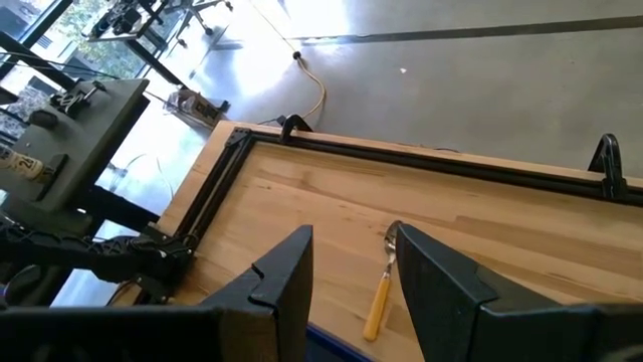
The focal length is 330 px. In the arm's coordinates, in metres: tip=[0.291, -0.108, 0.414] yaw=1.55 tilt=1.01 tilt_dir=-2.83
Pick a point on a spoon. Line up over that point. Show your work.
Spoon: at (372, 327)
Going straight down, the gripper lands at: (486, 350)
Offset right in the picture ≈ -0.153 m
Offset up in the picture ≈ 0.038 m
Picture right, in the arm's axes = (cos(yaw), sin(yaw)) = (cos(1.55), sin(1.55)) = (0.021, 1.000)
Picture up, in the arm's axes = (-sin(yaw), cos(yaw)) = (-1.000, 0.021)
Move = offset right * picture right + offset up * picture up = -0.153 * (0.021, 1.000) + 0.038 * (-1.000, 0.021) = (-0.041, -0.152) m
Goal = tip + move = (0.291, -0.108) + (-0.041, -0.152) = (0.250, -0.260) m
Distance to move = sqrt((-0.041)^2 + (-0.152)^2) = 0.157 m
Lined up to begin with (within 0.02 m)? 0.157 >= 0.02, so no
